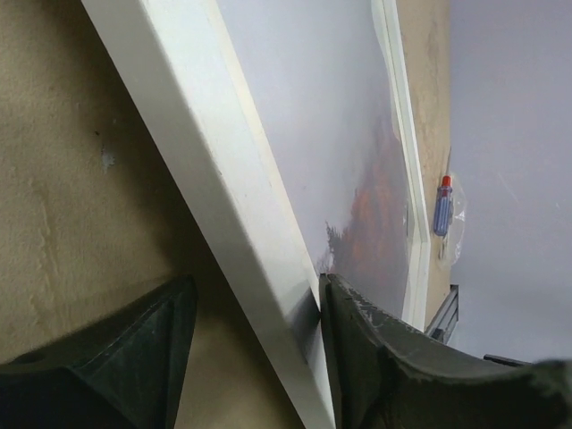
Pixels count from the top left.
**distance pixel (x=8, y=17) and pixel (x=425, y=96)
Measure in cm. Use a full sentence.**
The 3D distance between pixel (x=8, y=17) and pixel (x=425, y=96) comes to 51.7 cm.

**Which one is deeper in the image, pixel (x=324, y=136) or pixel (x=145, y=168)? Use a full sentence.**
Comparing pixel (x=324, y=136) and pixel (x=145, y=168), the more distant object is pixel (x=324, y=136).

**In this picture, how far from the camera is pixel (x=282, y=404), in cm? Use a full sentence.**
The scene depth at pixel (x=282, y=404) is 21.7 cm.

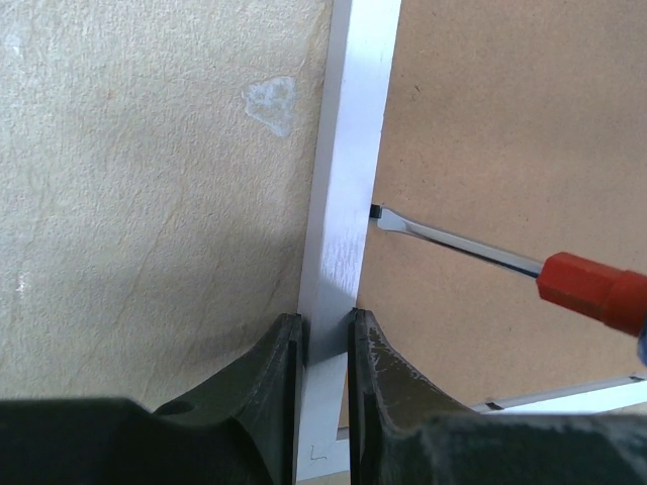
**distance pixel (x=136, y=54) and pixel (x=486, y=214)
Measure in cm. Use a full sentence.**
The 3D distance between pixel (x=136, y=54) and pixel (x=486, y=214) comes to 12.5 cm.

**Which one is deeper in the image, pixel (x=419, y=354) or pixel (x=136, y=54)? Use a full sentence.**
Comparing pixel (x=419, y=354) and pixel (x=136, y=54), the more distant object is pixel (x=419, y=354).

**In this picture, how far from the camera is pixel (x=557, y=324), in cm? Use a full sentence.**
The scene depth at pixel (x=557, y=324) is 19.4 cm.

